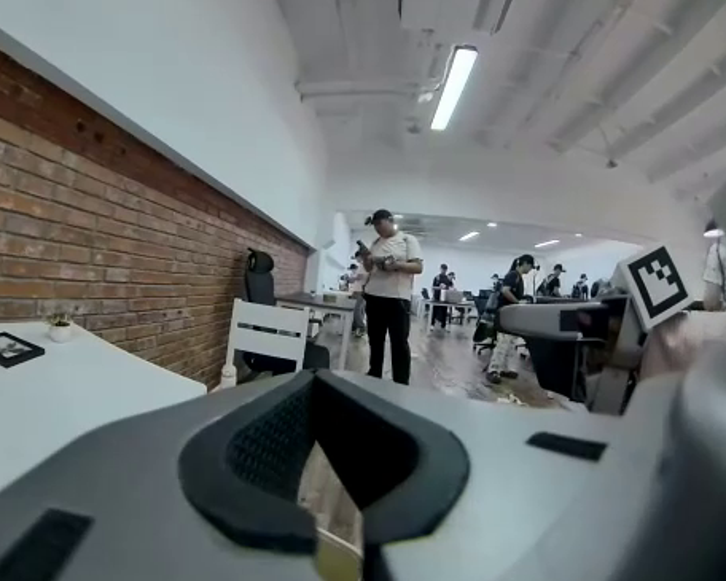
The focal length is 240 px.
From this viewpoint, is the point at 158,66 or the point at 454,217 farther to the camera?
the point at 454,217

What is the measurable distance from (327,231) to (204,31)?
9.817 feet

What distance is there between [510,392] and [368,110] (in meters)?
3.590

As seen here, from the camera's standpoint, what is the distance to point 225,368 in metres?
0.906

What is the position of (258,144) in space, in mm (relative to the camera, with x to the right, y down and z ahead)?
(-646, -940, 1259)

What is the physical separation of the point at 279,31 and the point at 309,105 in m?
1.031

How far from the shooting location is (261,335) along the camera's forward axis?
1035 mm

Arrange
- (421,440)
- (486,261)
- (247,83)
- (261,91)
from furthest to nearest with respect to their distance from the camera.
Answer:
(486,261), (261,91), (247,83), (421,440)

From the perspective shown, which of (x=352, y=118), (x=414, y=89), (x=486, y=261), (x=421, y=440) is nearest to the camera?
(x=421, y=440)

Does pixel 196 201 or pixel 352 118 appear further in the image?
pixel 352 118

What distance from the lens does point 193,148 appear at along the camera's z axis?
715 millimetres

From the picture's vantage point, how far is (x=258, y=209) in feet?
4.757

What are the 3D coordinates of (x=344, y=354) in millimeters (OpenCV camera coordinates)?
(-165, 620, 2354)

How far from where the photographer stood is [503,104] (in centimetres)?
244.3

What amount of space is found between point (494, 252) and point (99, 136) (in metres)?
6.847

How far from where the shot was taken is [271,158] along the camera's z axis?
4.841ft

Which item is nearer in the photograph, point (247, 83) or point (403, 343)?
point (247, 83)

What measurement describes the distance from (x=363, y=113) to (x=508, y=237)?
4.918 meters

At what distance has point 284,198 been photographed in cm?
186.3

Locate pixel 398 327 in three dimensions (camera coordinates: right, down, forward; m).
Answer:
(0.323, 0.330, 2.230)

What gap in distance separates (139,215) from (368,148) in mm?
3548

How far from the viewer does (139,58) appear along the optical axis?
12.57 inches

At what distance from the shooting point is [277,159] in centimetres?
159.7
